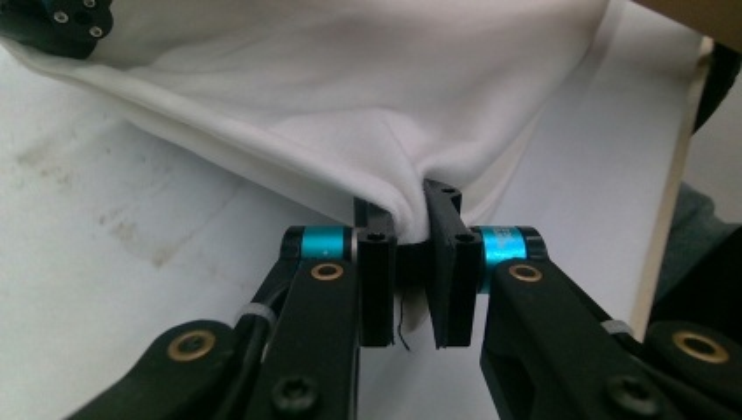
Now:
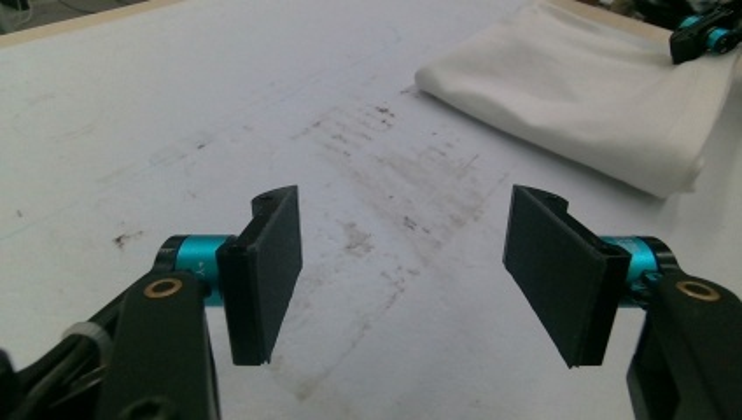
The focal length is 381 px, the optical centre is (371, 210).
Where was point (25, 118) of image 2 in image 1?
out of view
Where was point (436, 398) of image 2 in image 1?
hidden
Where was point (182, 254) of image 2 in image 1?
on the gripper
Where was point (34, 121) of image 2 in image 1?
out of view
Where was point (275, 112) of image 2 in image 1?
out of view
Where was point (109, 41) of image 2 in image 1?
out of view
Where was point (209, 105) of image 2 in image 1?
out of view
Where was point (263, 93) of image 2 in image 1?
out of view
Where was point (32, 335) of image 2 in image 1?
out of view
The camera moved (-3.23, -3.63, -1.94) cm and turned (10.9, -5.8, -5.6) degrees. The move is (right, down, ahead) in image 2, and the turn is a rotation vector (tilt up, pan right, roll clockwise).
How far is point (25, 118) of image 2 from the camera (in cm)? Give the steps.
Same point in image 1: out of view, so can't triangulate
Depth ≈ 24.2 cm
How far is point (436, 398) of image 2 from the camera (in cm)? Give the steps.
Same point in image 1: hidden, so can't triangulate
Depth ≈ 14.8 cm
